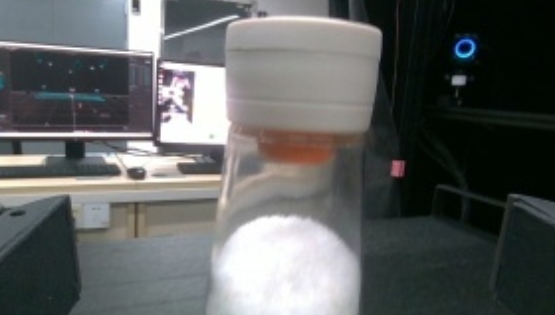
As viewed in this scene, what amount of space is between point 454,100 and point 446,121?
108 millimetres

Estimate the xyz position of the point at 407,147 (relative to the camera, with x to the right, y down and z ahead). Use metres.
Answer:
(0.428, -0.031, 1.482)

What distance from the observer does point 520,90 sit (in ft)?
4.183

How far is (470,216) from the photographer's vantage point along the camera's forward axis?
4.978 ft

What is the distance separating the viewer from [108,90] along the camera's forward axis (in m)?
1.612

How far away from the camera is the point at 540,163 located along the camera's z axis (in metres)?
1.273

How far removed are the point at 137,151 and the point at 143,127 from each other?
9.44 inches

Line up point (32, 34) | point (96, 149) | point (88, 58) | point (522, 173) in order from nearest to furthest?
point (522, 173), point (88, 58), point (96, 149), point (32, 34)

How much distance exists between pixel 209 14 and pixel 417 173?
2.621 metres

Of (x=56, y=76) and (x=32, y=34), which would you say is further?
(x=32, y=34)

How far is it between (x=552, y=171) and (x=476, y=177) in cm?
25.9

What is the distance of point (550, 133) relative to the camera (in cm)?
123.7

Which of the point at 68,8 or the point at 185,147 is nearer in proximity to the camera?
the point at 185,147

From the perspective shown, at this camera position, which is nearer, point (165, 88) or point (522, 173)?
point (522, 173)

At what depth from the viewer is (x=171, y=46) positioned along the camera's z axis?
11.350 ft

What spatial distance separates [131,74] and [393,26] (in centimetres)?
97.6

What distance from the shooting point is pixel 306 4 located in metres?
4.062

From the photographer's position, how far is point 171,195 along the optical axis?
1.440 metres

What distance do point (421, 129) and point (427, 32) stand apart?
0.315 metres

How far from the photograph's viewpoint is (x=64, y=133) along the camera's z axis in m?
1.554

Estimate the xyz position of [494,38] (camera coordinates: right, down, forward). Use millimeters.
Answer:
(648, -355, 1369)

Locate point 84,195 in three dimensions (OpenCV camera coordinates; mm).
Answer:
(-600, 116, 1287)

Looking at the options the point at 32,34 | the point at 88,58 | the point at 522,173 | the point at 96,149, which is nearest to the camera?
the point at 522,173
